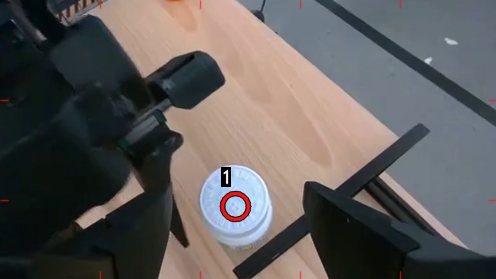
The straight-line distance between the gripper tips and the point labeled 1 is 7.4 centimeters.
